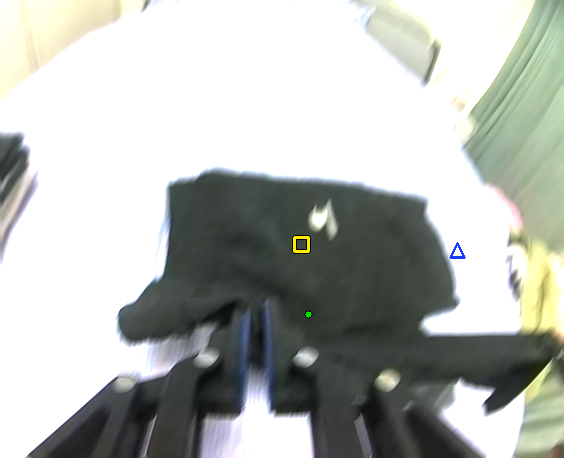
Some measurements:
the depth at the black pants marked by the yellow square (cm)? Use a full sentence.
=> The distance from the camera to the black pants marked by the yellow square is 37.7 cm.
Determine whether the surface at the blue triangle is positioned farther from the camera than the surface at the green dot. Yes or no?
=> yes
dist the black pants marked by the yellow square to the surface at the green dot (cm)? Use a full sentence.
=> Between the black pants marked by the yellow square and the surface at the green dot, the distance is 10.1 cm.
